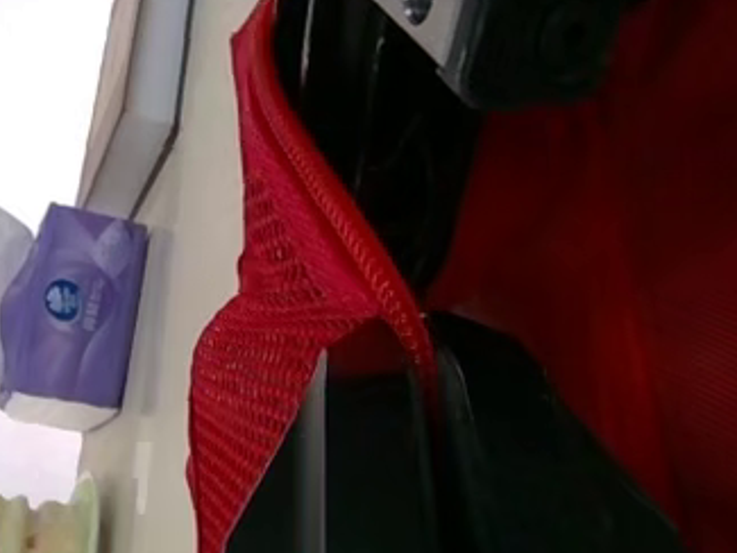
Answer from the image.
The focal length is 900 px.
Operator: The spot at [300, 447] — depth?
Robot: About 7.2 cm.
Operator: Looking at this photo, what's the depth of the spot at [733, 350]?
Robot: About 11.0 cm.
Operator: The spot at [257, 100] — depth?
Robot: About 13.2 cm.
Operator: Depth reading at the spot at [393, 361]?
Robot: About 7.9 cm.
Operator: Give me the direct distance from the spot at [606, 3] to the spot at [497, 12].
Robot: About 1.2 cm.
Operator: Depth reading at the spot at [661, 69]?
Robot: About 13.0 cm.
